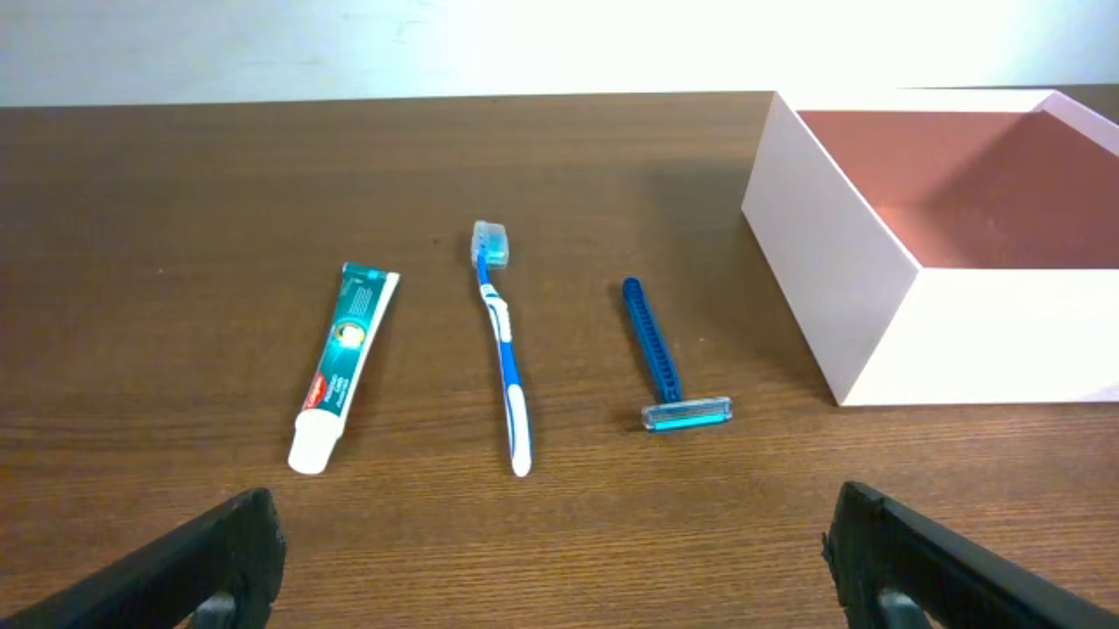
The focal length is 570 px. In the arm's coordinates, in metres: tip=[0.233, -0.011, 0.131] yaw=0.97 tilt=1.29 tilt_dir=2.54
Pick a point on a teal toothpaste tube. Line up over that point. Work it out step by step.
Teal toothpaste tube: at (368, 282)
Going straight down, the gripper lands: below the picture
Gap right in the picture ≈ -0.113 m
Gap up in the picture ≈ 0.216 m
Picture right, in the arm's axes = (cos(yaw), sin(yaw)) = (cos(0.97), sin(0.97)) = (0.565, 0.825)
Picture up, in the arm's axes = (-sin(yaw), cos(yaw)) = (-0.825, 0.565)
Move = gap right · picture right + gap up · picture up = -0.113 · (0.565, 0.825) + 0.216 · (-0.825, 0.565) = (-0.242, 0.029) m
Target = tip + move = (0.233, -0.011) + (-0.242, 0.029) = (-0.009, 0.018) m
Length of the move = √((-0.242)² + 0.029²) = 0.244 m
Lined up before moving (within 0.02 m)? 0.244 ≥ 0.02, so no
